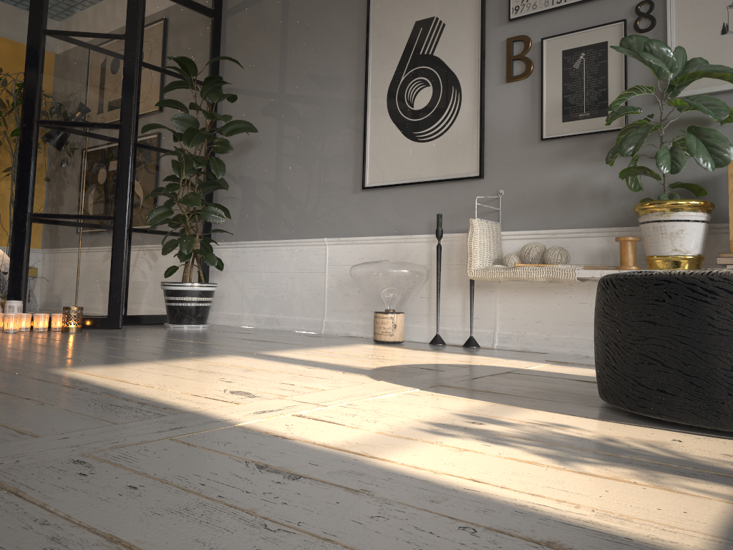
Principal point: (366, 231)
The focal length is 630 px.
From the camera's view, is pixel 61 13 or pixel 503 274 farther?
pixel 61 13

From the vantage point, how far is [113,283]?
12.2ft

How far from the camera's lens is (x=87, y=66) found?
3.81 meters

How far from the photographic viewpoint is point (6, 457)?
1006mm

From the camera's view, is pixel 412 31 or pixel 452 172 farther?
pixel 412 31

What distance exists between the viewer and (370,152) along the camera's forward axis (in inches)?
152

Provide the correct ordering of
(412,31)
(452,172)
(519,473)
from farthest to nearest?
(412,31), (452,172), (519,473)

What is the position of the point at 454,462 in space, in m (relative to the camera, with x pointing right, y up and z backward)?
(0.15, -0.38, -1.05)

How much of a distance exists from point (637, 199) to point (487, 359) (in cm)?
103

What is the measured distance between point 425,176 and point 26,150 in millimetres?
2336

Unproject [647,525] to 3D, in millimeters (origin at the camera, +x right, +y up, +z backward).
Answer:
(349, -364, -786)

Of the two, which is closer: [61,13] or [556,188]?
[556,188]

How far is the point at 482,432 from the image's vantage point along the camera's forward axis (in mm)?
1285

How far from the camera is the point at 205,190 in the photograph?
436 centimetres

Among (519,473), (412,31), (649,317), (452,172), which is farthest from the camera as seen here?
(412,31)

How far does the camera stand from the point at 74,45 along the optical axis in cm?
381

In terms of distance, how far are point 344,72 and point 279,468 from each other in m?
3.38

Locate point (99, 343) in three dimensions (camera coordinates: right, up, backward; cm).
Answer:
(-123, -51, -292)

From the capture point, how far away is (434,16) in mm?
3646

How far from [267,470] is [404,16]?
3.28m

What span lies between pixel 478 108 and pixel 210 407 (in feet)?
7.95

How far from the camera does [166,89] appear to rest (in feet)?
13.7

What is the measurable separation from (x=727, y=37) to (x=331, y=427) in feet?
8.09
